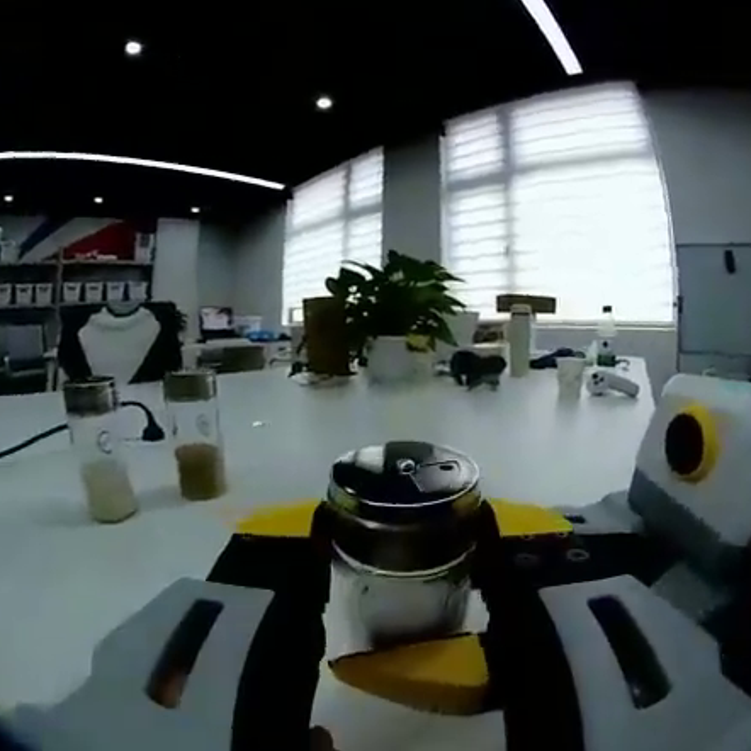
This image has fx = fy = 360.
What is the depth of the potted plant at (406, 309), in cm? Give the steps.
Actual span ≈ 29.9 cm
Endpoints: (346, 330), (451, 294)
Span in the image = √((451 − 346)² + (330 − 294)²) = 111 px
Depth = focal length × actual span ÷ span in the image = 360 × 29.9 ÷ 111 = 97.0 cm
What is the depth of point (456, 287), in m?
2.714
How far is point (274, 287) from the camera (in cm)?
444.9
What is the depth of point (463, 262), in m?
2.667
